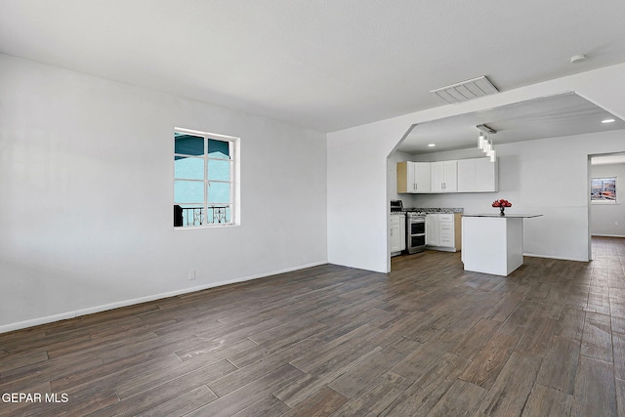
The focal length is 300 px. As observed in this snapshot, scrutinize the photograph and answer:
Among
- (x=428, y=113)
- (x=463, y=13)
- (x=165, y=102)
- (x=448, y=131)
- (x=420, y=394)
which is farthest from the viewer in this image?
(x=448, y=131)

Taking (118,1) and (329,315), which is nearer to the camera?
(118,1)

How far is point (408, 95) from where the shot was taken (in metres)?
3.85

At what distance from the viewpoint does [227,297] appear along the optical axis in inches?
148

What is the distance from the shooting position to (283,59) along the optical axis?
2904 mm

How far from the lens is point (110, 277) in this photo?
10.9ft

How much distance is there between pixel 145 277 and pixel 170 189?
1113mm

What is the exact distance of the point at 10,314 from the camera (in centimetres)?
279

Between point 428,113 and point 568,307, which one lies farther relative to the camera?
point 428,113

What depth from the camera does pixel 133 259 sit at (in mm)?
3490

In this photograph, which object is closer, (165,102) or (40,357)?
(40,357)

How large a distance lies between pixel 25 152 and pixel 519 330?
4.96m

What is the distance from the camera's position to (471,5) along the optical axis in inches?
83.5

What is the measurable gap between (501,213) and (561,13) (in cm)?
380

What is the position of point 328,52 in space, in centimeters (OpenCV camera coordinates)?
(15, -146, 278)

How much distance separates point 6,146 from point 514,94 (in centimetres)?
549

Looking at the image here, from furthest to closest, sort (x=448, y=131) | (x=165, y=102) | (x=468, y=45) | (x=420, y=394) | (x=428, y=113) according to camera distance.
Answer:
1. (x=448, y=131)
2. (x=428, y=113)
3. (x=165, y=102)
4. (x=468, y=45)
5. (x=420, y=394)

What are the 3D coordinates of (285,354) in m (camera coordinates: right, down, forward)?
(-0.21, 1.14, 2.32)

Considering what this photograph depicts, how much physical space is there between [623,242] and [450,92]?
8.98 meters

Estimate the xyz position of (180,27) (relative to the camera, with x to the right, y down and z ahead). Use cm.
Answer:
(-106, -145, 239)

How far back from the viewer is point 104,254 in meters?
3.30

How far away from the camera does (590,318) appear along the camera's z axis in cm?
296

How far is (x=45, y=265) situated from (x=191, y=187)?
1779mm
